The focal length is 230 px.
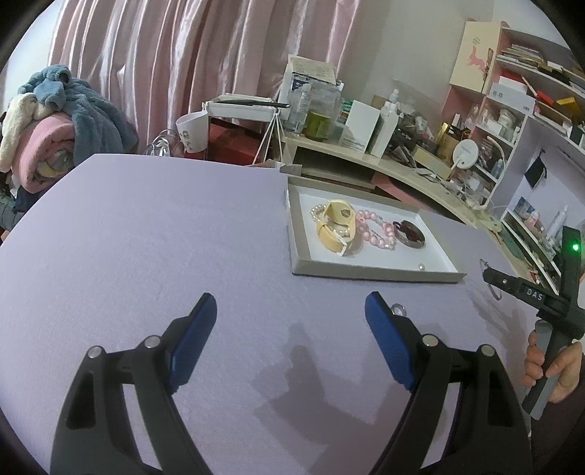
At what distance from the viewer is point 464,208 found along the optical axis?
73.6 centimetres

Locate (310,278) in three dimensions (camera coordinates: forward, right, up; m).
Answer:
(0.248, 0.021, -0.044)

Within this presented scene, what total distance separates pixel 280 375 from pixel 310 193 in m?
0.30

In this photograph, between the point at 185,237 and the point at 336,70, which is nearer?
the point at 185,237

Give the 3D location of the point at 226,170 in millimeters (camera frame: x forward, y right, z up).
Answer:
(393, -122, 126)

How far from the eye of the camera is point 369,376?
17.0cm

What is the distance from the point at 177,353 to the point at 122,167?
42.9cm

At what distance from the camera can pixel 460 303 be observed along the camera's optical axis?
27.2 centimetres

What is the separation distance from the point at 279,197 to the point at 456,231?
0.47 meters

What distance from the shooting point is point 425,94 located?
0.90 m

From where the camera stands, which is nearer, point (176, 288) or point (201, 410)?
point (201, 410)

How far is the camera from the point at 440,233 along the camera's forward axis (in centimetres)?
43.3

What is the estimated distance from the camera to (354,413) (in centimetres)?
14.0

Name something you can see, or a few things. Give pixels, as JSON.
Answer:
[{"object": "small silver ring", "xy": [398, 310]}]

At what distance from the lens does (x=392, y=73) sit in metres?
0.84

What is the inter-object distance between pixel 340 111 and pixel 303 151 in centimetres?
21.8

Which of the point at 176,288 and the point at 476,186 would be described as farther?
the point at 476,186

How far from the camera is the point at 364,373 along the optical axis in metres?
0.17
